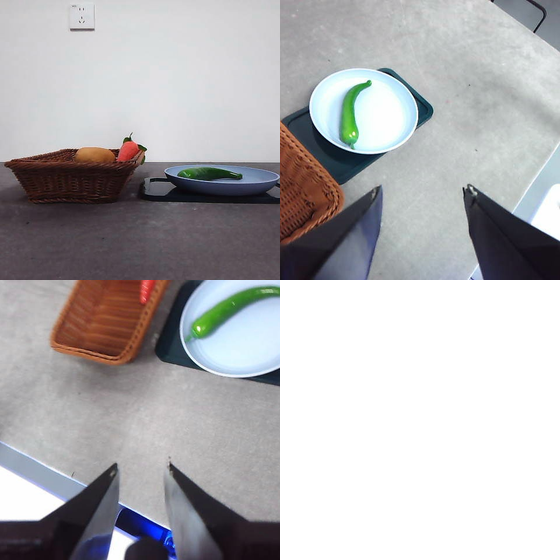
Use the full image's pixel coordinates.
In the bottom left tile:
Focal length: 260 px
Prompt: Is the plate at column 265, row 344 less than 0.8 m out from the lens?
Response: yes

Prompt: Is the spot at pixel column 28, row 425 less than 1 m out from the lens?
Response: yes

Prompt: Is the spot at pixel column 15, row 499 less than 1.2 m out from the lens?
Response: yes

Prompt: Is the spot at pixel column 207, row 538 less than 0.2 m out from the lens?
Response: yes

Prompt: Is the spot at pixel column 46, row 386 less than 0.8 m out from the lens?
Response: yes

Prompt: Is the spot at pixel column 164, row 461 less than 1 m out from the lens?
Response: yes

Prompt: Depth order question: does the spot at pixel column 183, row 433 come after the spot at pixel column 1, row 353 going away from the camera?
Response: no

